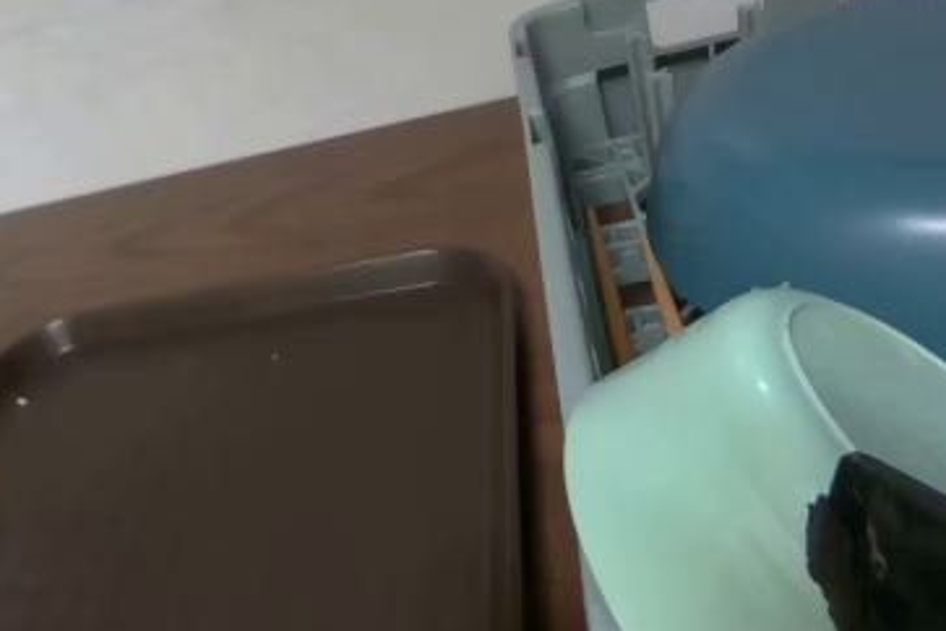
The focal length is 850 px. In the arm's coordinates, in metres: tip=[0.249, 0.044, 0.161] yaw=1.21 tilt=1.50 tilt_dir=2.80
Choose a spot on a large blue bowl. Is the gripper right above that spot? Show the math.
Large blue bowl: pixel (944, 155)
Going straight down, the gripper lands: below the image
Offset right in the image: about 0.140 m
Offset up in the image: about 0.149 m
Image right, in the arm's axes = (cos(yaw), sin(yaw)) = (cos(1.21), sin(1.21)) = (0.353, 0.936)
Image up, in the arm's axes = (-sin(yaw), cos(yaw)) = (-0.936, 0.353)
Move = offset right * image right + offset up * image up = 0.140 * (0.353, 0.936) + 0.149 * (-0.936, 0.353) = (-0.090, 0.184) m
Target = tip + move = (0.249, 0.044) + (-0.090, 0.184) = (0.159, 0.228) m
Length of the move = sqrt((-0.090)^2 + 0.184^2) = 0.205 m
Lined up (within 0.02 m)? 0.205 >= 0.02, so no
